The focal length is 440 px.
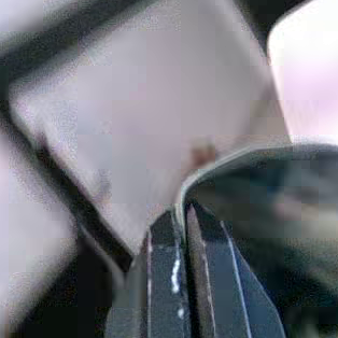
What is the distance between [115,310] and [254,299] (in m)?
0.02

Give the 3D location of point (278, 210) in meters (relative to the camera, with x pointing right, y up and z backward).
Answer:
(0.031, -0.012, -0.127)

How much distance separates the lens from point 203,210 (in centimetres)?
9.3

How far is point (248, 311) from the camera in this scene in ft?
0.24

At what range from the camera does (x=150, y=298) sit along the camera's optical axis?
7.2 cm

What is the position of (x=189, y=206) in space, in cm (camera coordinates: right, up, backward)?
(0.5, -0.8, -9.5)

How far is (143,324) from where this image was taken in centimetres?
6.9

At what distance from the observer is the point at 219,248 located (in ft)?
0.27

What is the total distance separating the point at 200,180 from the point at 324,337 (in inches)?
2.57

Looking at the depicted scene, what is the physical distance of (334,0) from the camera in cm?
92.0

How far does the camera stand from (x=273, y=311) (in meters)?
0.07

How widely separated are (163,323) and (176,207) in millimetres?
34

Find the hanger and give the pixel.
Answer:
(234, 164)

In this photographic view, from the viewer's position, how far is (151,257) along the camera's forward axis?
0.260ft
